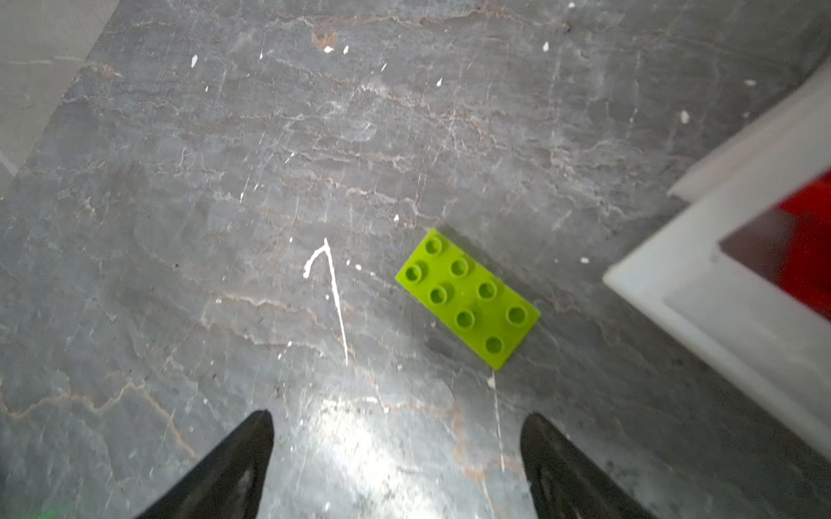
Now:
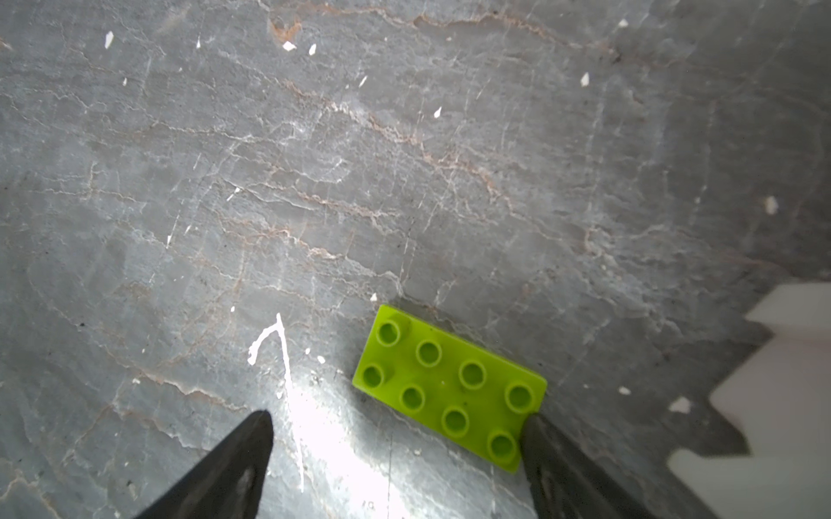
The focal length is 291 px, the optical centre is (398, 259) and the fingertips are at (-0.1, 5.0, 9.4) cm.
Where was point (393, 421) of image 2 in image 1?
[413, 304]
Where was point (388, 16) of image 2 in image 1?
[401, 20]
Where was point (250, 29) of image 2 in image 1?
[299, 41]
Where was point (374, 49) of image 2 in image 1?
[391, 44]
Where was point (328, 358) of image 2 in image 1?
[363, 265]
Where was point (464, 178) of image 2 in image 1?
[460, 125]
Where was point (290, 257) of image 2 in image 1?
[333, 197]
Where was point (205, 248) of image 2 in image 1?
[269, 198]
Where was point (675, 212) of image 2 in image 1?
[616, 130]
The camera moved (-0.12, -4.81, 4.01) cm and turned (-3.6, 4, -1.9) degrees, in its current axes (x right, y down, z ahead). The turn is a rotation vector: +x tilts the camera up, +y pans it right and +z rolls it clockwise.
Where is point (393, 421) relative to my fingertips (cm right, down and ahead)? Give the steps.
Same point in image 1: (413, 304)
Lens distortion: small
Without the rotation = (413, 304) rotated by (3.6, -4, 1.9) degrees = (391, 286)
Disparity in y = 286 - 421 = -135 px
Pixels from centre = 286 - 259 = 27 px
Depth = (focal length * move down - pixels from centre * move ahead) / disparity = (291 * (-4.81) - 27 * 4.01) / (-135) = (-1399.71 - 108.27) / (-135) = -1507.98 / (-135) = 11.2 cm
Right of the camera ≈ -0.2 cm
Down from the camera ≈ 5.9 cm
Offset = (right, down, depth) - fingertips = (-0.2, 5.9, 11.2) - (-0.1, 5.0, 9.4) = (-0.1, 0.9, 1.8) cm
Is that point where the fingertips would close? maybe
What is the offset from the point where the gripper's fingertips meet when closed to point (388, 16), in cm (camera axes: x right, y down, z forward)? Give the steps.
Same point in image 1: (401, 20)
Lens distortion: small, but non-square pixels can throw off triangulation
Estimated depth ≈ 13.6 cm
Right of the camera ≈ -0.4 cm
Down from the camera ≈ -10.7 cm
Offset = (right, down, depth) - fingertips = (-0.4, -10.7, 13.6) - (-0.1, 5.0, 9.4) = (-0.3, -15.7, 4.2) cm
Is that point where the fingertips would close? no
